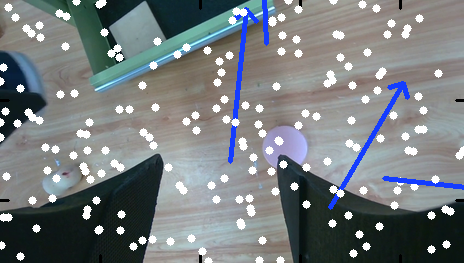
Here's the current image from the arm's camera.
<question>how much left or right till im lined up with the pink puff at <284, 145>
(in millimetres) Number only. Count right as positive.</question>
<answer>72</answer>
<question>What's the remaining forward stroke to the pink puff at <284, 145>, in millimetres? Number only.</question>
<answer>91</answer>
